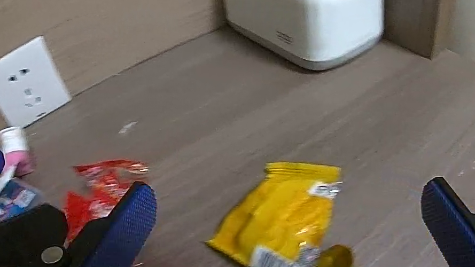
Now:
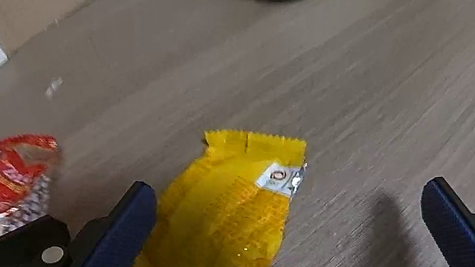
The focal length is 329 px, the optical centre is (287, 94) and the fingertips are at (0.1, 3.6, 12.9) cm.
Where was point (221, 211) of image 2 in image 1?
[288, 207]
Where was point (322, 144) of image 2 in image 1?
[350, 170]
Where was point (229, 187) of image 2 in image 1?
[291, 194]
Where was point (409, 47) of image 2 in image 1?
[408, 106]
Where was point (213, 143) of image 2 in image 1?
[274, 171]
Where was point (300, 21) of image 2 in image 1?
[328, 87]
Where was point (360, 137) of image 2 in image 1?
[375, 165]
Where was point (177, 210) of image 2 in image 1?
[258, 208]
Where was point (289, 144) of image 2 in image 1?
[329, 170]
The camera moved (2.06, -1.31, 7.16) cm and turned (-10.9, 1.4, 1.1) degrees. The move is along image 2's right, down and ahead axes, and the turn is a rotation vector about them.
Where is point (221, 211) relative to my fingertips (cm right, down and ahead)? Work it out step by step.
Same point in image 1: (288, 207)
Lens distortion: small
With the camera's turn undone = (288, 207) rotated by (10.9, -1.4, -1.1) degrees = (282, 141)
Disparity in y = 141 - 211 = -70 px
Pixels from centre = 141 - 94 = 47 px
Depth = (focal length · move down - pixels from centre · move ahead) / disparity = (329 · (-1.31) - 47 · 7.16) / (-70) = (-430.99 - 336.52) / (-70) = -767.51 / (-70) = 11.0 cm
Right of the camera ≈ -2.3 cm
Down from the camera ≈ 4.1 cm
Offset = (right, down, depth) - fingertips = (-2.3, 4.1, 11.0) - (0.1, 3.6, 12.9) = (-2.4, 0.5, -1.9) cm
Between the fingers? maybe
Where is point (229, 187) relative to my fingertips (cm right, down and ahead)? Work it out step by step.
Same point in image 1: (291, 194)
Lens distortion: small
With the camera's turn undone = (291, 194) rotated by (10.9, -1.4, -1.1) degrees = (284, 129)
Disparity in y = 129 - 187 = -58 px
Pixels from centre = 129 - 94 = 35 px
Depth = (focal length · move down - pixels from centre · move ahead) / disparity = (329 · (-1.31) - 35 · 7.16) / (-58) = (-430.99 - 250.6) / (-58) = -681.59 / (-58) = 11.8 cm
Right of the camera ≈ -2.2 cm
Down from the camera ≈ 3.5 cm
Offset = (right, down, depth) - fingertips = (-2.2, 3.5, 11.8) - (0.1, 3.6, 12.9) = (-2.3, -0.1, -1.1) cm
Between the fingers? maybe
